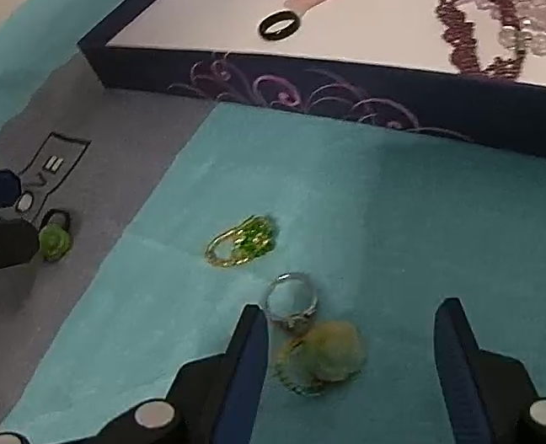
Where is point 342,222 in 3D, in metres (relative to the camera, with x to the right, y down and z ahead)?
(0.023, 0.000, 0.170)

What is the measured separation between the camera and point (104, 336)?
17.6 cm

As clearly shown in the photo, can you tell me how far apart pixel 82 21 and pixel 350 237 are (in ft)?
1.090

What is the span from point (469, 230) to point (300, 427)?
0.078 meters

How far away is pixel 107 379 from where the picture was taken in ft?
0.538

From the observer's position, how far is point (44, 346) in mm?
183

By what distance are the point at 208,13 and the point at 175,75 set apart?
8.3cm

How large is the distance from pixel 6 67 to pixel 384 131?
1.161ft

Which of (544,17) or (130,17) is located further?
(130,17)

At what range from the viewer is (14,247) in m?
0.186

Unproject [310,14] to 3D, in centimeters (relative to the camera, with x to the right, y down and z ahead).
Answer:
(1.8, -11.0, 25.8)

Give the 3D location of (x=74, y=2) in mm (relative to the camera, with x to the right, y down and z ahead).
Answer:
(-193, -201, 430)

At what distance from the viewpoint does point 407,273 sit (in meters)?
0.150

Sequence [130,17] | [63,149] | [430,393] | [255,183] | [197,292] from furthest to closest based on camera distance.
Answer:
1. [130,17]
2. [63,149]
3. [255,183]
4. [197,292]
5. [430,393]

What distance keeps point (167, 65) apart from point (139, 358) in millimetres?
139

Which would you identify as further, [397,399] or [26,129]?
[26,129]

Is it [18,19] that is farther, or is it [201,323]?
[18,19]

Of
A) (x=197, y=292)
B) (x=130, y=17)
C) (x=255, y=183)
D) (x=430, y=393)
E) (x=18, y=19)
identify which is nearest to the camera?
(x=430, y=393)

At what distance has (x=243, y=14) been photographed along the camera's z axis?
283 millimetres

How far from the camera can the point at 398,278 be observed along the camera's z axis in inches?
5.90

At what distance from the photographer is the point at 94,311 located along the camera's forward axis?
7.28 inches

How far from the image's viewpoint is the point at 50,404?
0.543 feet

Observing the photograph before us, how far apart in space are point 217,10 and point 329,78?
0.148 meters
